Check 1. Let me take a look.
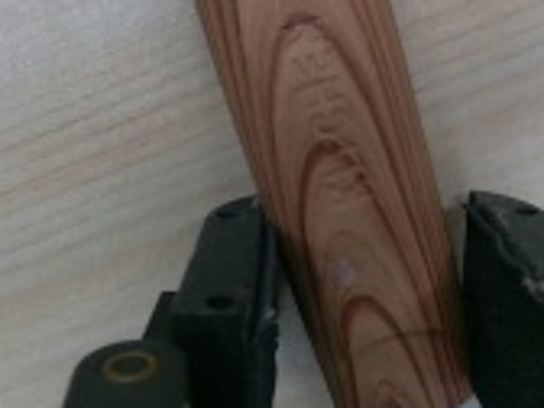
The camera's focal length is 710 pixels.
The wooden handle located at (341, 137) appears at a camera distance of 9 cm.
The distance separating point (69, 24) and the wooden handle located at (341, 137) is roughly 5 cm.
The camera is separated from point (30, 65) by 12 cm.
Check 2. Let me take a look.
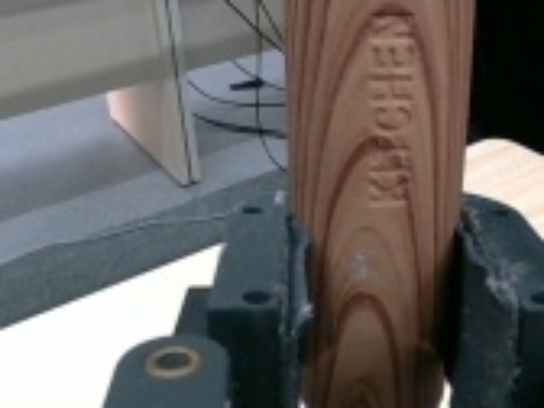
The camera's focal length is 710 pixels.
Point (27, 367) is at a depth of 52 cm.
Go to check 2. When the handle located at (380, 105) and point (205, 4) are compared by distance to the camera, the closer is the handle located at (380, 105).
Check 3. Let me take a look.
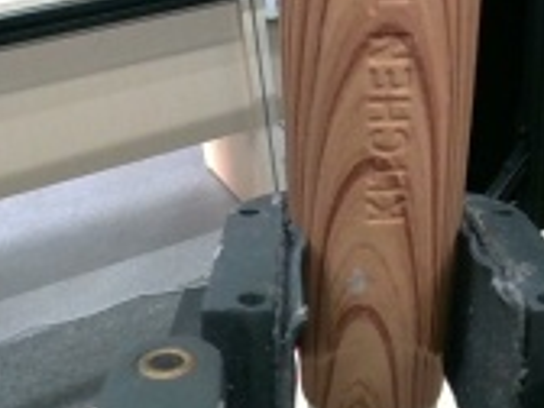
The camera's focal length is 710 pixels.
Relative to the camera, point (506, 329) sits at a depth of 8 cm.
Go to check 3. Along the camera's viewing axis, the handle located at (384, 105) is 9 cm out.
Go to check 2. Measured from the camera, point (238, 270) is 9 cm away.
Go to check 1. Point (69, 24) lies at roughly 11 cm from the camera.
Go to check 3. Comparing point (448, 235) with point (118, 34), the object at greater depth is point (118, 34).
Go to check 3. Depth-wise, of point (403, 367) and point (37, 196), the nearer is point (403, 367).
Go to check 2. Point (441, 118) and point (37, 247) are 213 cm apart.
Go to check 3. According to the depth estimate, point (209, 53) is 193 cm from the camera.
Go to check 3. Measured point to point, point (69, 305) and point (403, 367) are 210 cm apart.
